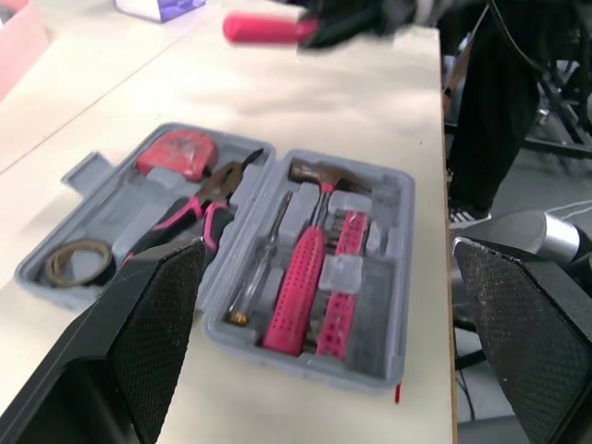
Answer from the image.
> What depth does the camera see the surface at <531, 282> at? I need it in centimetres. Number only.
7.2
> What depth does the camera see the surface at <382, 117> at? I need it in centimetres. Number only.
44.1
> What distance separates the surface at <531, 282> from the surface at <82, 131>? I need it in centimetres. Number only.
41.1
